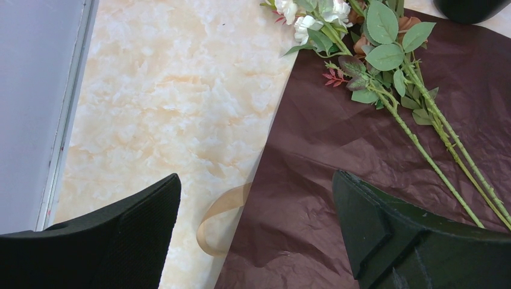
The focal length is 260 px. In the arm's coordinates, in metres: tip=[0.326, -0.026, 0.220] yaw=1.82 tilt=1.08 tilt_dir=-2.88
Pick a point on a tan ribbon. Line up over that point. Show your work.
Tan ribbon: at (231, 201)
Spot straight below the gripper: (261, 189)
Error right in the picture ≈ -0.039 m
Error up in the picture ≈ -0.014 m
Picture right, in the arm's axes = (cos(yaw), sin(yaw)) = (cos(1.82), sin(1.82)) = (-0.247, 0.969)
Picture up, in the arm's axes = (-sin(yaw), cos(yaw)) = (-0.969, -0.247)
Move = error right × picture right + error up × picture up = -0.039 × (-0.247, 0.969) + (-0.014) × (-0.969, -0.247) = (0.023, -0.034) m
New position = tip + move = (0.326, -0.026) + (0.023, -0.034) = (0.349, -0.060) m
Distance to move = √(0.023² + (-0.034)²) = 0.041 m
Lined up to begin with (within 0.02 m)? 0.041 ≥ 0.02, so no
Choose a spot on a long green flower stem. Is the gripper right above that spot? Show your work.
Long green flower stem: at (382, 93)
Spot straight below the gripper: (261, 189)
Error right in the picture ≈ 0.157 m
Error up in the picture ≈ 0.125 m
Picture right, in the arm's axes = (cos(yaw), sin(yaw)) = (cos(1.82), sin(1.82)) = (-0.247, 0.969)
Picture up, in the arm's axes = (-sin(yaw), cos(yaw)) = (-0.969, -0.247)
Move = error right × picture right + error up × picture up = 0.157 × (-0.247, 0.969) + 0.125 × (-0.969, -0.247) = (-0.160, 0.121) m
New position = tip + move = (0.326, -0.026) + (-0.160, 0.121) = (0.166, 0.095) m
Distance to move = √((-0.160)² + 0.121²) = 0.201 m
Lined up (within 0.02 m)? 0.201 ≥ 0.02, so no
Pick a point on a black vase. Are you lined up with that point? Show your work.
Black vase: at (462, 15)
Spot straight below the gripper: (261, 189)
Error right in the picture ≈ 0.282 m
Error up in the picture ≈ 0.243 m
Picture right, in the arm's axes = (cos(yaw), sin(yaw)) = (cos(1.82), sin(1.82)) = (-0.247, 0.969)
Picture up, in the arm's axes = (-sin(yaw), cos(yaw)) = (-0.969, -0.247)
Move = error right × picture right + error up × picture up = 0.282 × (-0.247, 0.969) + 0.243 × (-0.969, -0.247) = (-0.305, 0.213) m
New position = tip + move = (0.326, -0.026) + (-0.305, 0.213) = (0.021, 0.187) m
Distance to move = √((-0.305)² + 0.213²) = 0.372 m
Lined up (within 0.02 m)? 0.372 ≥ 0.02, so no
